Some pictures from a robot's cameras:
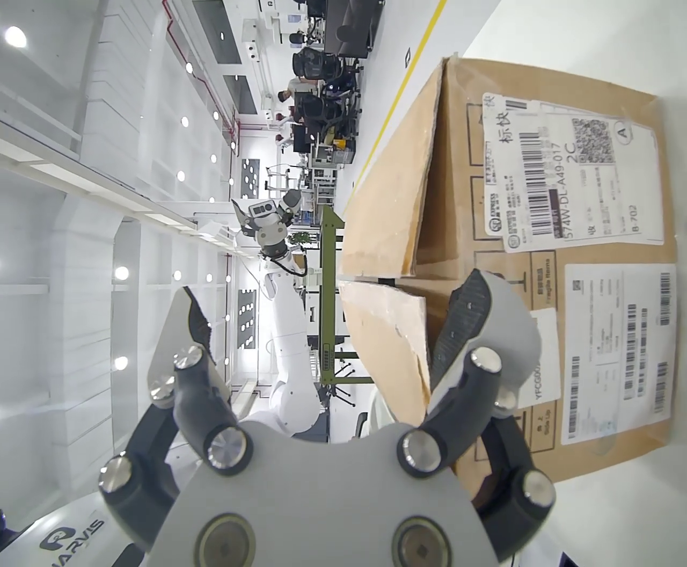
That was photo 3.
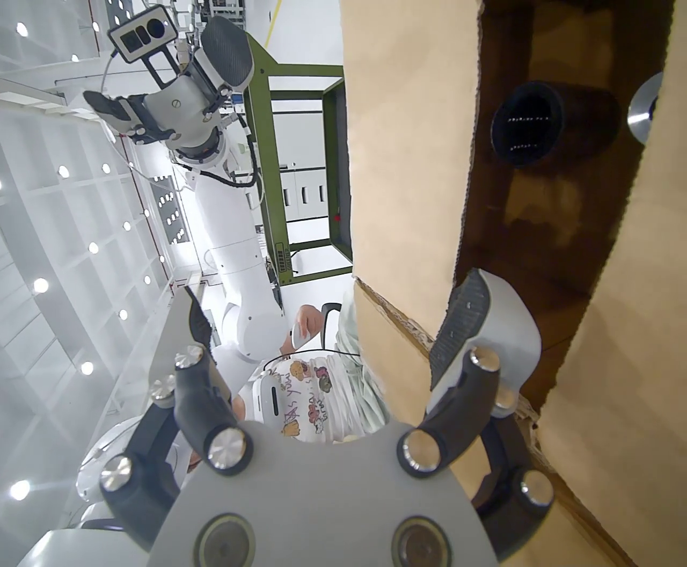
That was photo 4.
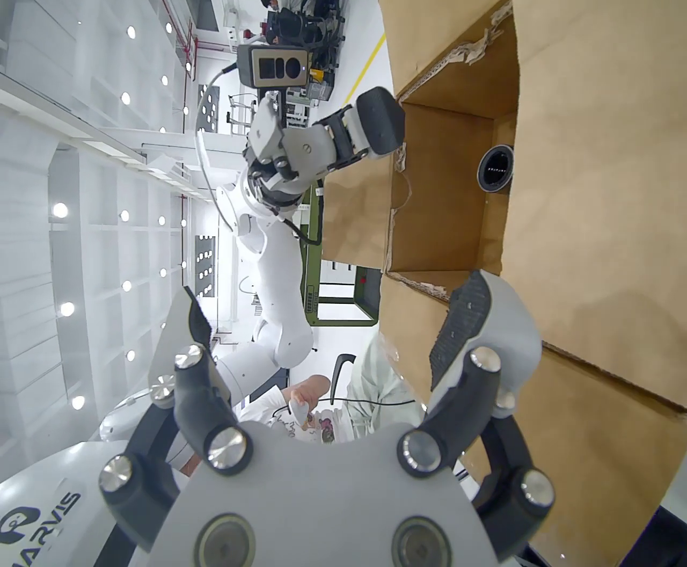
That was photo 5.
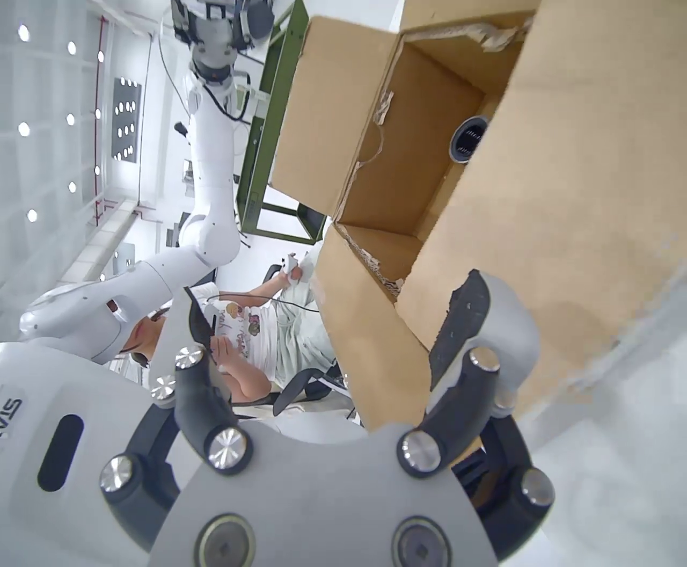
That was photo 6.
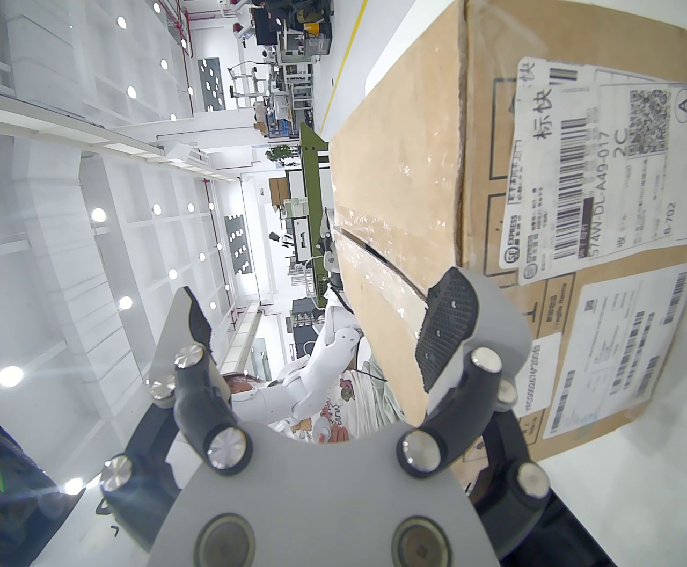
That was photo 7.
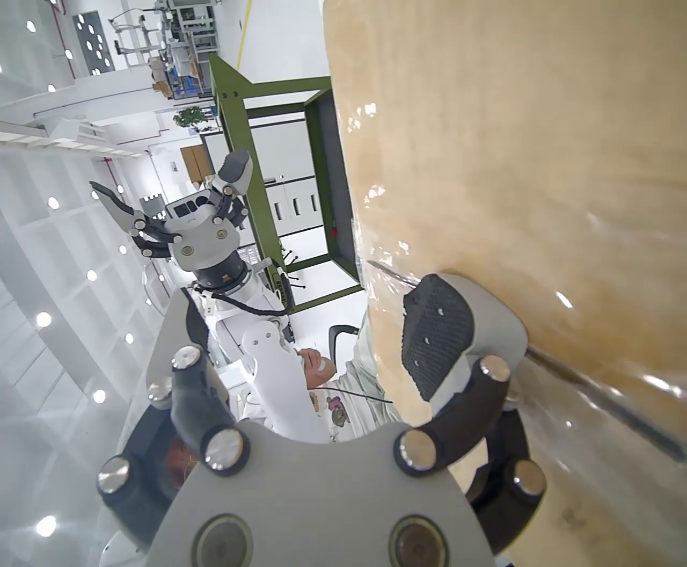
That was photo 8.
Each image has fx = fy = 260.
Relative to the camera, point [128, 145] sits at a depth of 17.4 feet.
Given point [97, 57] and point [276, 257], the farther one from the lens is point [97, 57].
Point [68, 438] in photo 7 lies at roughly 10.8 feet from the camera.
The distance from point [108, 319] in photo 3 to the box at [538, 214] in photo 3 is 19.1 feet.
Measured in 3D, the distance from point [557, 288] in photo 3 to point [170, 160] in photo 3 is 22.1 feet.
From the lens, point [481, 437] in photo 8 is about 0.2 feet away.
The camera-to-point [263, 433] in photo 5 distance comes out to 0.2 feet.
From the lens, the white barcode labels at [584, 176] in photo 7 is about 0.3 feet away.
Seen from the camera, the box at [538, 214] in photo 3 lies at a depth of 0.4 feet.
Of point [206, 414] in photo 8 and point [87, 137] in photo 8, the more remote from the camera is point [87, 137] in photo 8.
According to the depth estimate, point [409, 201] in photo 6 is 1.3 feet from the camera.
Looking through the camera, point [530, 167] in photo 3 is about 0.4 feet away.
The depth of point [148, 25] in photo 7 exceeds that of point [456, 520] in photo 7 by 15.4 feet.
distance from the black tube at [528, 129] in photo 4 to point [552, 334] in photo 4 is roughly 0.5 feet
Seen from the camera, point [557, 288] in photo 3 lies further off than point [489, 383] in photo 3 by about 0.2 feet.
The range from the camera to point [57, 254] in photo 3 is 11.8 feet.
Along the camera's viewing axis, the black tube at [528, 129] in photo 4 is 0.5 feet out.
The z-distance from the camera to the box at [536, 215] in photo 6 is 0.5 feet.
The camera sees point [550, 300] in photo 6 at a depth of 0.4 feet.
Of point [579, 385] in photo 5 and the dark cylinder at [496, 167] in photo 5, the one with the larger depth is the dark cylinder at [496, 167] in photo 5.
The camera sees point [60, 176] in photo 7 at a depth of 11.8 feet.
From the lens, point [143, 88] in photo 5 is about 16.1 feet away.
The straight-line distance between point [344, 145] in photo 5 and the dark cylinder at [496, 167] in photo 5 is 0.6 feet.
